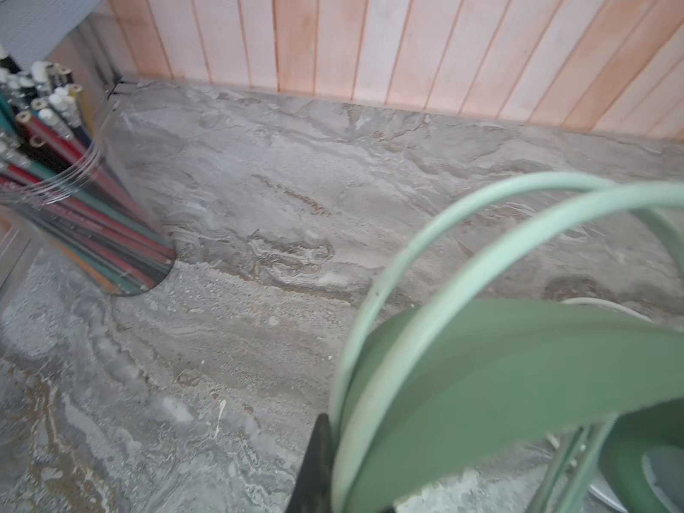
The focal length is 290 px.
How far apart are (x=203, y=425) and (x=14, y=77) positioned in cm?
27.2

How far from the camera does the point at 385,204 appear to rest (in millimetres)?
407

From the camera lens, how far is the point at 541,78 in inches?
20.61

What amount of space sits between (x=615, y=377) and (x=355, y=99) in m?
0.575

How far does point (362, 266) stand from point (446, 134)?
0.297 m

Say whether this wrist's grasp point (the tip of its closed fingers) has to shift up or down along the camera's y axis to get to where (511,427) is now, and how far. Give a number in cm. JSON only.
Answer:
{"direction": "up", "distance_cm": 2.2}

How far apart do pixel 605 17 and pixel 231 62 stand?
1.956 feet

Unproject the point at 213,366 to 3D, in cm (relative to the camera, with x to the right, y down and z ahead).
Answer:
(-12.7, 10.1, 27.8)

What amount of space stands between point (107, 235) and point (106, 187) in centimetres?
4.0

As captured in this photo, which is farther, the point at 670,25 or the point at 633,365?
the point at 670,25

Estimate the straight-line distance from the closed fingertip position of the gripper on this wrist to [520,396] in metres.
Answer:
0.057

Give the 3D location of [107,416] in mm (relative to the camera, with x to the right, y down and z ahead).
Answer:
(-209, 133, 248)

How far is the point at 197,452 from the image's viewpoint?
24.3cm

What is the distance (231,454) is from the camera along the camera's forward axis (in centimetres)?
24.6

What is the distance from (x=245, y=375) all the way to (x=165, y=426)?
0.076 meters

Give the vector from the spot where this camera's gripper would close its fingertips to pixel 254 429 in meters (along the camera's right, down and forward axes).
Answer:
(-0.078, 0.094, 0.164)

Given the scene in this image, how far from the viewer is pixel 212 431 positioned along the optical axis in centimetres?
25.2

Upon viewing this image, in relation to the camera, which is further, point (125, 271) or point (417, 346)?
point (125, 271)

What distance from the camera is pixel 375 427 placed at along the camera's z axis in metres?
0.061

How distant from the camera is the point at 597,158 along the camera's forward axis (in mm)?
521

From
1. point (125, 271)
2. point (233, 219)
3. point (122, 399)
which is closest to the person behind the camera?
point (122, 399)

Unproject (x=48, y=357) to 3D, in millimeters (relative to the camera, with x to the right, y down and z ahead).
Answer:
(-279, 89, 265)

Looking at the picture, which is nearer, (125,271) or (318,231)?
(125,271)

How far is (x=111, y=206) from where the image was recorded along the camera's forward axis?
23.6cm

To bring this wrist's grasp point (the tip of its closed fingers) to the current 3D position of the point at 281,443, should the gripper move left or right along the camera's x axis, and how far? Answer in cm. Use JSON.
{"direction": "left", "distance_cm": 5.3}

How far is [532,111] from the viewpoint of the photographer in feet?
1.873

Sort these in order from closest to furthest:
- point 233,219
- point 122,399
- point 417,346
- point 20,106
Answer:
point 417,346 < point 20,106 < point 122,399 < point 233,219
